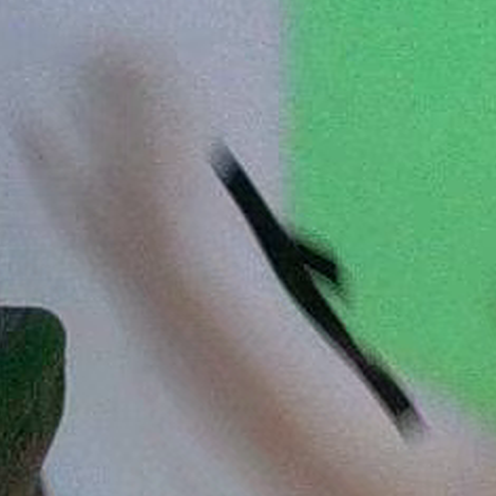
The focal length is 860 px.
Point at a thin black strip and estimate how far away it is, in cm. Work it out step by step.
Location: (309, 285)
Edge pixels: (222, 143), (414, 431)
Span in pixels = √((414 - 222)² + (431 - 143)²) = 346 px
Physical span ≈ 13.1 cm
Depth = focal length × physical span / span in pixels = 860 × 13.1 / 346 = 32.6 cm
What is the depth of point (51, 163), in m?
0.463
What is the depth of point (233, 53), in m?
0.302
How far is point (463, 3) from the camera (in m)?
0.220
